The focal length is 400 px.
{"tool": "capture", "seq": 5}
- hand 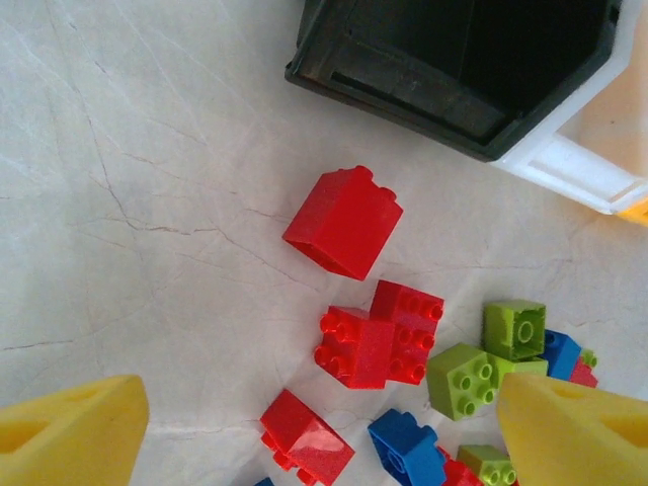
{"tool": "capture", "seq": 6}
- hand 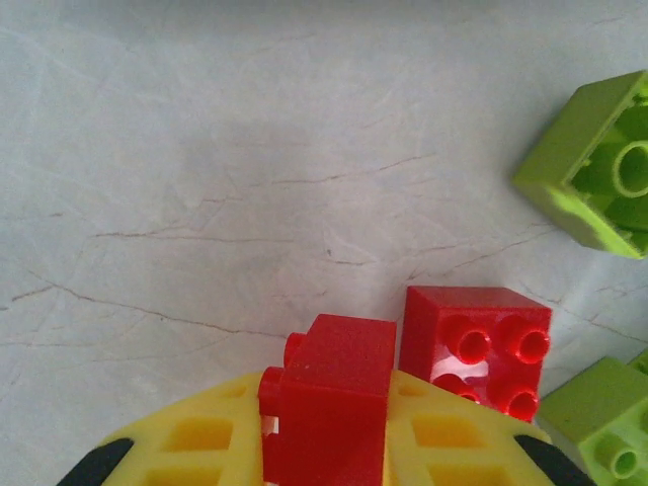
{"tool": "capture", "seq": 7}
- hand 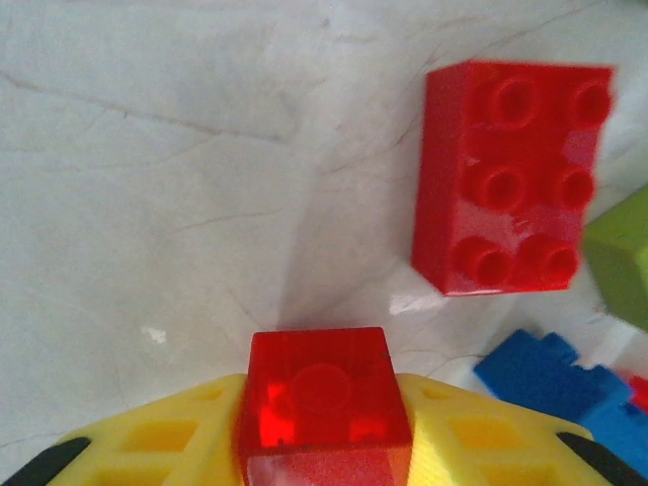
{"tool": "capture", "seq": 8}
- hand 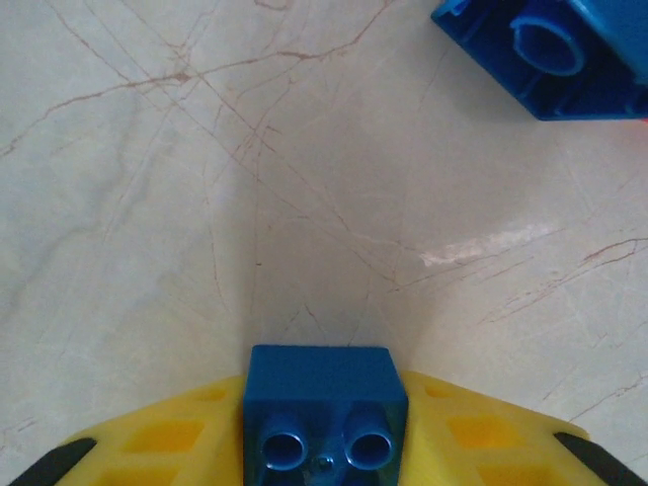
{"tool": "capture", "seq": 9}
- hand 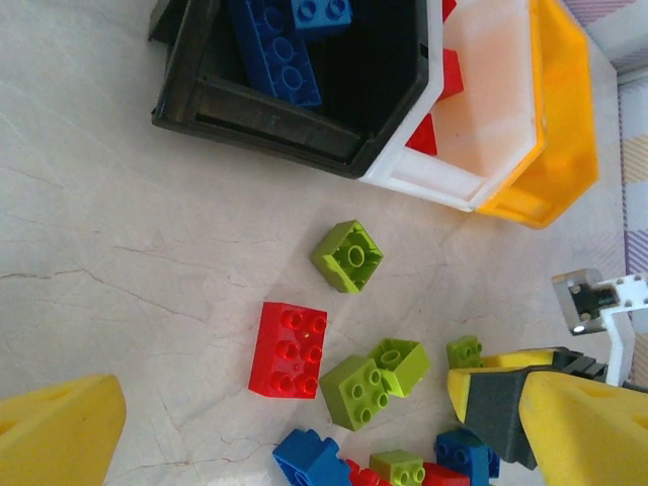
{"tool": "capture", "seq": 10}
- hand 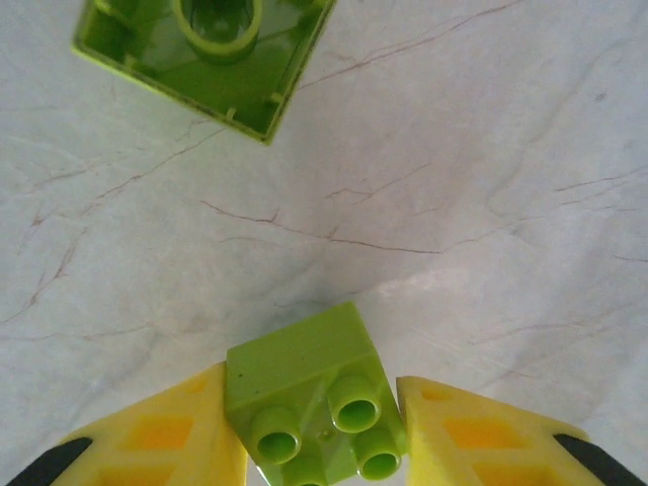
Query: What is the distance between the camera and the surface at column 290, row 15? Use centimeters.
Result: 8.1 cm
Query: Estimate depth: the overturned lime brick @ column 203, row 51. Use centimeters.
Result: 6.2 cm
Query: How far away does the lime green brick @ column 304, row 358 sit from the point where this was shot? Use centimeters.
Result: 8.1 cm
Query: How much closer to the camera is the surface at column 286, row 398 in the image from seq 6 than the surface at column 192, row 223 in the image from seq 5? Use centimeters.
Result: 10.1 cm
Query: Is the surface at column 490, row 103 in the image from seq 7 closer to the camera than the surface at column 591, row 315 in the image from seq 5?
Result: yes
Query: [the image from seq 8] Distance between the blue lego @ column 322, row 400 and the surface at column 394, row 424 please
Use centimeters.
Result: 1.5 cm
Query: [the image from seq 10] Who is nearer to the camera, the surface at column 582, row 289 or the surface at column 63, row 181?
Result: the surface at column 63, row 181
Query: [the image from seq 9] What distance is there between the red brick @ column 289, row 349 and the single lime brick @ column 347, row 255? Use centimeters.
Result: 6.5 cm
